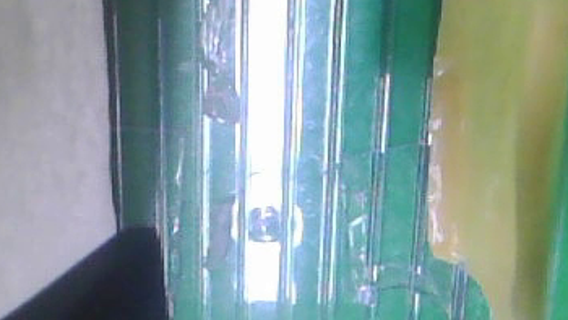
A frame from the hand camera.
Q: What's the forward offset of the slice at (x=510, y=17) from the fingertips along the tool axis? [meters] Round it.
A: 0.06
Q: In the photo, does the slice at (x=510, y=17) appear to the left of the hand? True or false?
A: False.
